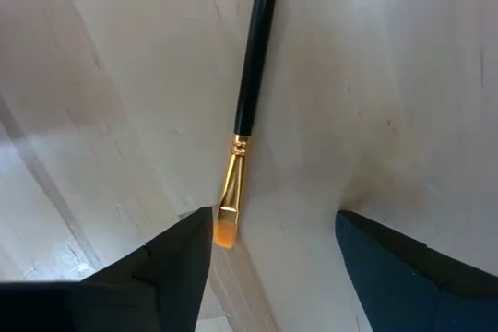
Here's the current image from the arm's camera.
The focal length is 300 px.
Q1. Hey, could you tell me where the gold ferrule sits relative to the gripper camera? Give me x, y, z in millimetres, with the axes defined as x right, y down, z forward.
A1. (-7, 13, 112)

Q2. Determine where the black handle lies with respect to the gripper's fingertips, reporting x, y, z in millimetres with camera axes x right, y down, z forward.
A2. (-11, -42, -13)

